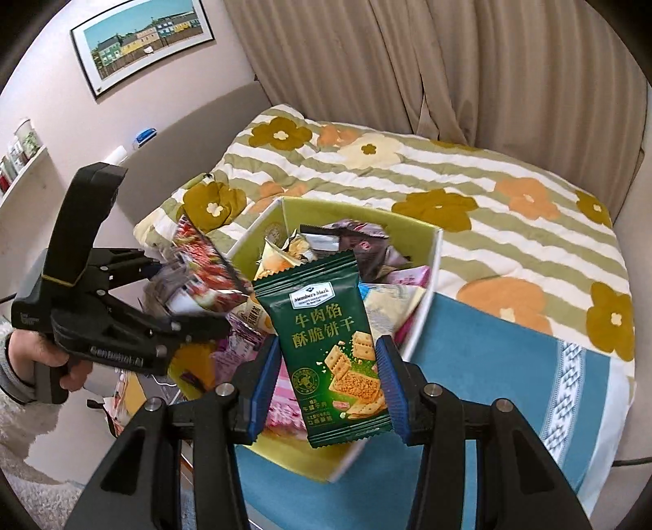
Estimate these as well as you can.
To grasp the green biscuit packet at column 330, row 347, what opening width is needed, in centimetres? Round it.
4 centimetres.
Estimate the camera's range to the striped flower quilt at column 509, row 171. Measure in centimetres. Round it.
73 centimetres.
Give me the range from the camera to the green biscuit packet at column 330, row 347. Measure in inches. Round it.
4 inches.
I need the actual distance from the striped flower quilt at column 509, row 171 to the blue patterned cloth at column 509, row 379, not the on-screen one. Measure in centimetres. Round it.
87 centimetres.
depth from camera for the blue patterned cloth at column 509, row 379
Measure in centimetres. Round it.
25 centimetres.
